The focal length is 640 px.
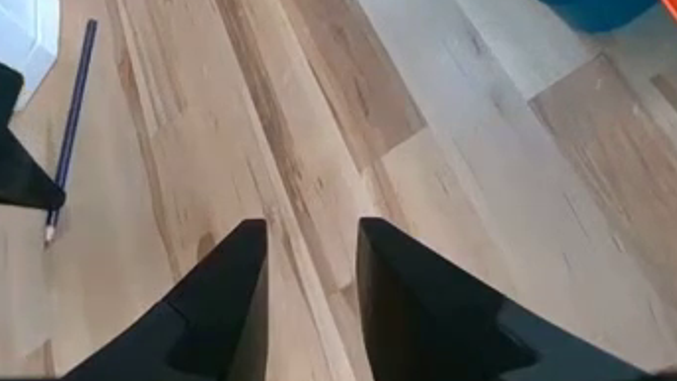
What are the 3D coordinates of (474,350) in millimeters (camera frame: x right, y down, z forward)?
(13, 16, 68)

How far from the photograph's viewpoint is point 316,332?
332 mm

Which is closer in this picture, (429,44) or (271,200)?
(429,44)

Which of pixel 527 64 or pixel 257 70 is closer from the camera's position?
pixel 527 64

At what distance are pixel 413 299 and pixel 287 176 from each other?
0.289 metres

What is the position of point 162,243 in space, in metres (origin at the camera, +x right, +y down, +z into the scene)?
(-0.114, 0.034, 0.408)

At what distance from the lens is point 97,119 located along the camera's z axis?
1.586ft

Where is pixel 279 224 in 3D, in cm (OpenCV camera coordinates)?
(-3.4, 1.8, 36.1)

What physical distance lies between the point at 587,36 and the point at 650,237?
0.092 metres

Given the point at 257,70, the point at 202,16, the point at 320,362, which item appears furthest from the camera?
the point at 202,16

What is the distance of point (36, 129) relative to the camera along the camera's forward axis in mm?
530

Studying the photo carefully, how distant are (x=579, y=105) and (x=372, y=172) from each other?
0.103m

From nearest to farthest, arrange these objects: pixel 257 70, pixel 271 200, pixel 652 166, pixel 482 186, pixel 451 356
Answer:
pixel 451 356
pixel 652 166
pixel 482 186
pixel 271 200
pixel 257 70

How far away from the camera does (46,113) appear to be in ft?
1.733

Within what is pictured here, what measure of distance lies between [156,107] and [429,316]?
0.403 m

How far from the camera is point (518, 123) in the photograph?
0.993 feet

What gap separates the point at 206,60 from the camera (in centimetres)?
43.0

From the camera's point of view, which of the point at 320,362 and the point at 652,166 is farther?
the point at 320,362

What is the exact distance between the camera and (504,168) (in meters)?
0.301

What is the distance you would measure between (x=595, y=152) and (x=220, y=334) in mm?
248

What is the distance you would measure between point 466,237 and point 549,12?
11.2 cm

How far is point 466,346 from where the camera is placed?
0.068 metres

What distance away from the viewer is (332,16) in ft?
1.240
